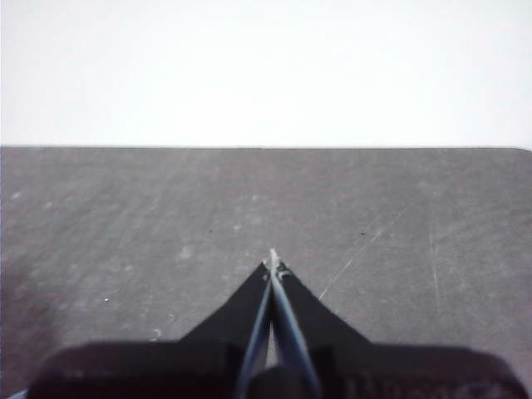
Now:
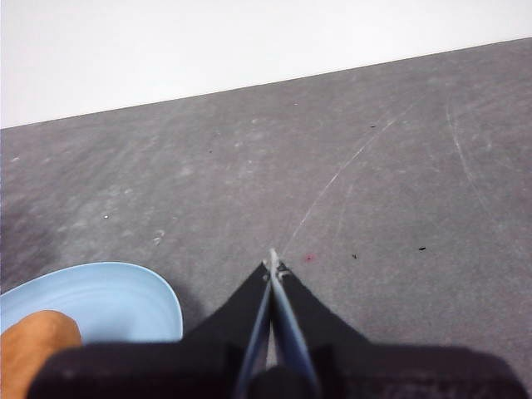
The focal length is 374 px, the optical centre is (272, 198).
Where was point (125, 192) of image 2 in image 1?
[126, 269]
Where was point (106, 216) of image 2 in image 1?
[106, 299]
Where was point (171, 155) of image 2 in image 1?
[172, 228]
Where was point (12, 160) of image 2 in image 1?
[12, 197]
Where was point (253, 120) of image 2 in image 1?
[254, 197]
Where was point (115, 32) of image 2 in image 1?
[131, 80]
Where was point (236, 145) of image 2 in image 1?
[235, 229]
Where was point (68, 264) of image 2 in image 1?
hidden
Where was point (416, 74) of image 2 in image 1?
[408, 172]
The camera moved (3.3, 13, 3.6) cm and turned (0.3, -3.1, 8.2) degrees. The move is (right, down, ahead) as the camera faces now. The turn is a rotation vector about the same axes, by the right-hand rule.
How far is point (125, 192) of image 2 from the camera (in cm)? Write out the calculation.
In image 1: (126, 269)
Lens distortion: small
Corrected for the turn = (126, 269) rotated by (-0.3, 3.1, -8.2) degrees = (160, 288)
Parallax in y = 288 - 192 = 96 px
Pixels from centre = 288 - 198 = 90 px
Depth = (focal length × move down - pixels from centre × move ahead) / parallax = (374 × 13 - 90 × 3.6) / 96 = (4862 - 324) / 96 = 4538 / 96 = 47.3 cm
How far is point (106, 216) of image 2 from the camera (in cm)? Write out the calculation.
In image 1: (106, 299)
Lens distortion: small
Corrected for the turn = (106, 299) rotated by (-0.3, 3.1, -8.2) degrees = (145, 320)
Parallax in y = 320 - 216 = 104 px
Pixels from centre = 320 - 198 = 122 px
Depth = (focal length × move down - pixels from centre × move ahead) / parallax = (374 × 13 - 122 × 3.6) / 104 = (4862 - 439.2) / 104 = 4422.8 / 104 = 42.5 cm
